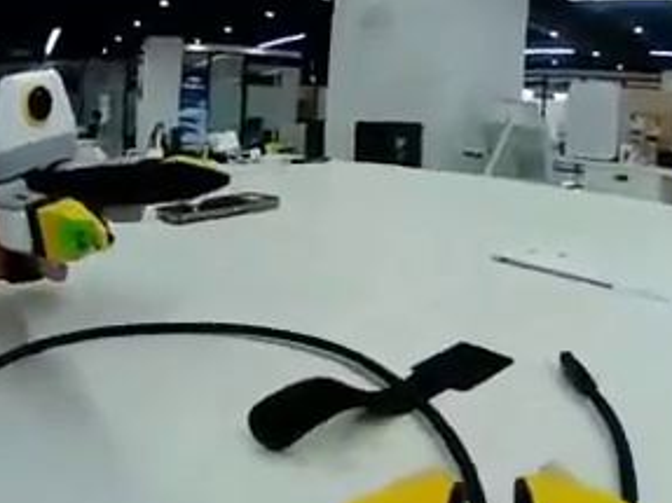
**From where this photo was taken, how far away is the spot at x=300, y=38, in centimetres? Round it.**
550

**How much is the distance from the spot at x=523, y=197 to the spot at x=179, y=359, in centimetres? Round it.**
67

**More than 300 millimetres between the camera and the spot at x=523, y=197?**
yes

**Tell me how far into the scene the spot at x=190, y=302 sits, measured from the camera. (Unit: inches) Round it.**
13

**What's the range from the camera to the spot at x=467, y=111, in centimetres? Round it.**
281

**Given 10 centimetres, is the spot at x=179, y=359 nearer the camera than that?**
no

